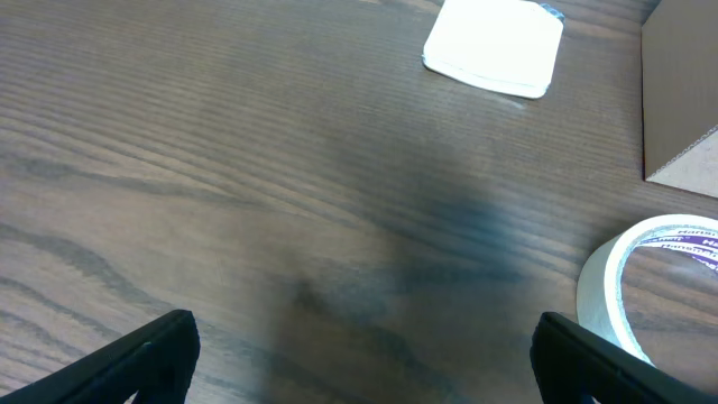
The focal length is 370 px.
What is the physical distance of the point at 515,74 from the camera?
22.2cm

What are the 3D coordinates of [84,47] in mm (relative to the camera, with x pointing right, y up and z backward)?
(-198, 111, -257)

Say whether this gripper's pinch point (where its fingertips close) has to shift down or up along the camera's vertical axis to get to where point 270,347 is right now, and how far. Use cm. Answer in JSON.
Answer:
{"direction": "down", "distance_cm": 3.3}

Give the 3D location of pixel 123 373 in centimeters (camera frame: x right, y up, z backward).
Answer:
(-4.5, -3.2, -6.8)

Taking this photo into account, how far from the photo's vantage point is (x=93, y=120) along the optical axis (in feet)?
0.748

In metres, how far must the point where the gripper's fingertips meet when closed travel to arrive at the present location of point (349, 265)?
0.089

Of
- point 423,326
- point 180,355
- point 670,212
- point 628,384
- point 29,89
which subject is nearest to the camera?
point 628,384

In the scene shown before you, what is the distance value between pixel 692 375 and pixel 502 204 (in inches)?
4.31

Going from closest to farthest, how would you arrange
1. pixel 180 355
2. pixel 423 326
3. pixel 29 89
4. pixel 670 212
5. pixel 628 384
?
pixel 628 384, pixel 180 355, pixel 423 326, pixel 670 212, pixel 29 89

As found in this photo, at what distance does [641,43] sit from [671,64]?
0.057 metres

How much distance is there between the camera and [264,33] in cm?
26.0

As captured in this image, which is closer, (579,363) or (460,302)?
(579,363)

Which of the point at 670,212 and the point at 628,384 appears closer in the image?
the point at 628,384

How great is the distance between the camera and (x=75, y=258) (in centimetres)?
18.8

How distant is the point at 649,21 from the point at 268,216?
284mm

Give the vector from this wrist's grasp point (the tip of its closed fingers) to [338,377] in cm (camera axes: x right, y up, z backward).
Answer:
(-1.0, -4.4, -6.6)

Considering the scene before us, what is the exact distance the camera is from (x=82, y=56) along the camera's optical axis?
253 mm

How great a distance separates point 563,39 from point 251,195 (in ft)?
0.774

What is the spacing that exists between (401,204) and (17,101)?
0.258 m

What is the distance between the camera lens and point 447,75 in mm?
239

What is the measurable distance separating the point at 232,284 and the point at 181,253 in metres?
0.034

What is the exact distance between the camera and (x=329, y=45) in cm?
25.3

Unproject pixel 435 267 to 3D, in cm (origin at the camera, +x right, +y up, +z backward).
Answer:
(3.7, -3.3, -18.3)

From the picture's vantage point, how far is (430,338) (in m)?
0.168

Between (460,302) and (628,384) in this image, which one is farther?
(460,302)

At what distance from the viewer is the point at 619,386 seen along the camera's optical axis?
6.4 cm

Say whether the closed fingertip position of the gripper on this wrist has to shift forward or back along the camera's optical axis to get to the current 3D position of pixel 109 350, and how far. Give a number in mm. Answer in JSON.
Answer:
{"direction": "back", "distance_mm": 26}
